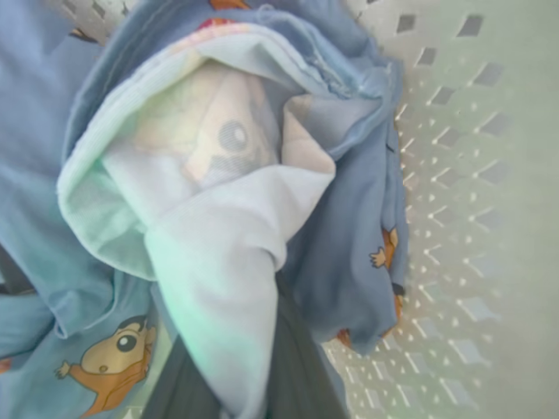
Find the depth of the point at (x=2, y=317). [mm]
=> 84 millimeters
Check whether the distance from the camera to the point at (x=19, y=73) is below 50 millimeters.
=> no
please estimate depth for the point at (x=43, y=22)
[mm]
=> 89 millimeters
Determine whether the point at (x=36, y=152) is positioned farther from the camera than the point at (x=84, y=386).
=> no
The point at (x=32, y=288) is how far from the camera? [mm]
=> 88 millimeters
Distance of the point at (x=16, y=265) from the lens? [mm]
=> 83 millimeters
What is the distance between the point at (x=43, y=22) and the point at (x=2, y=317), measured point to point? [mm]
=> 102 millimeters
